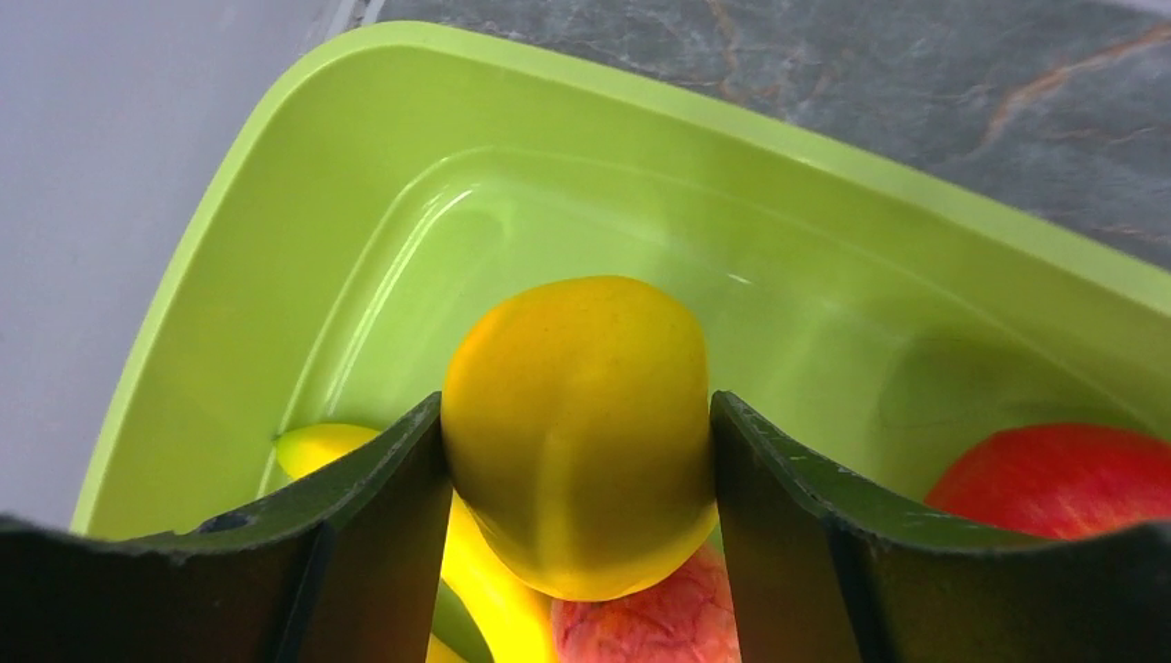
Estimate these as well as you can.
Query: Cutting a taut straight cable from the camera to each object, which object, the yellow mango-shaped fake fruit at (575, 386) or the banana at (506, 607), gets the shorter cable?
Result: the yellow mango-shaped fake fruit
Query: A robot must accept the correct claim about distance to the camera. Which does it accept: the yellow mango-shaped fake fruit at (575, 386) is nearer or the banana is nearer?
Result: the yellow mango-shaped fake fruit is nearer
Query: Turn the image a quarter turn anticlockwise: which of the yellow mango-shaped fake fruit at (575, 386) or the banana is then nearer the left-hand edge?
Result: the yellow mango-shaped fake fruit
